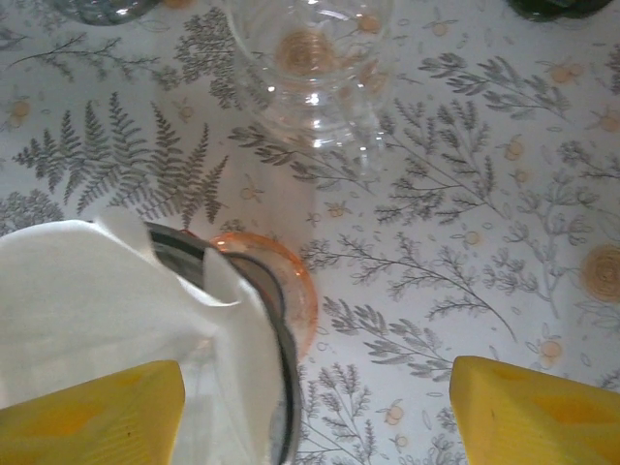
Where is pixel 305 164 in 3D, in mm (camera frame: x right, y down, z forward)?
(-5, -48, 267)

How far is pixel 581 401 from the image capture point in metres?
0.070

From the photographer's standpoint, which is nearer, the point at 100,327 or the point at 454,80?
the point at 100,327

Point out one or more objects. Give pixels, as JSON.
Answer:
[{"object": "clear glass vessel", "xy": [310, 68]}]

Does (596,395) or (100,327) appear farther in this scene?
(100,327)

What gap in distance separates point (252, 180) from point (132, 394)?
20.8cm

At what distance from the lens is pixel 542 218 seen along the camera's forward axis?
0.260 metres

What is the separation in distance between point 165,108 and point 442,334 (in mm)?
254

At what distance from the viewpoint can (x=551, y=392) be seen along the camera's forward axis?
0.071 m

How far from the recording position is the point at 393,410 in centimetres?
26.2

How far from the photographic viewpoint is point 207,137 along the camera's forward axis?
0.270 meters

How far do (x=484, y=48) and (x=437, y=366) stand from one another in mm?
225

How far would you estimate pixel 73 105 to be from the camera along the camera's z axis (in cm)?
27.5

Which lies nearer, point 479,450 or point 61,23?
point 479,450

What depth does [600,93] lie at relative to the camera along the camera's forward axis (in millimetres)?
260

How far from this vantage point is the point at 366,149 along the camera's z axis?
0.266 m

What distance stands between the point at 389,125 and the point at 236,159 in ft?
0.363

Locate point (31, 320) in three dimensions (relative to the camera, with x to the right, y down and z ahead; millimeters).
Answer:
(-87, 27, 116)
